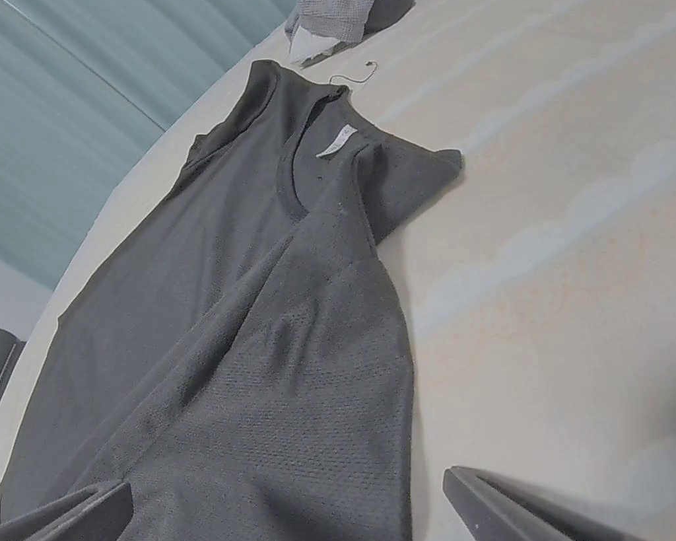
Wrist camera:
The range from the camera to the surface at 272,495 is 10.0 cm.
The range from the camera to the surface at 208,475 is 11.6 cm.
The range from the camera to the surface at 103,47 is 118.2 cm.
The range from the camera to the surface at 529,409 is 8.3 cm.
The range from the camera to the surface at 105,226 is 80.9 cm.
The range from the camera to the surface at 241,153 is 33.2 cm.
